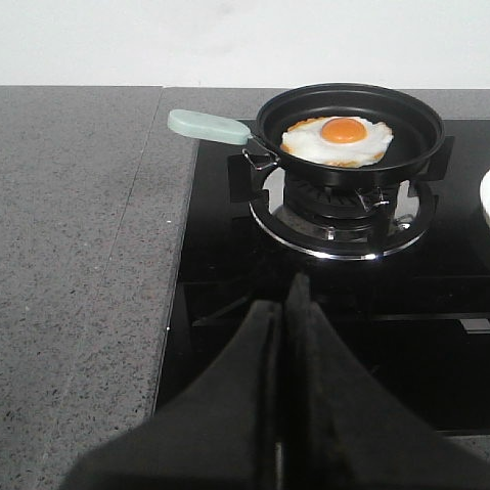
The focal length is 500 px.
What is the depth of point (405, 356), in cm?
35.4
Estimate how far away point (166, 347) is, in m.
0.357
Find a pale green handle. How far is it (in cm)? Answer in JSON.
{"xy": [188, 123], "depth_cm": 37.2}
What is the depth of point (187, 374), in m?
0.340
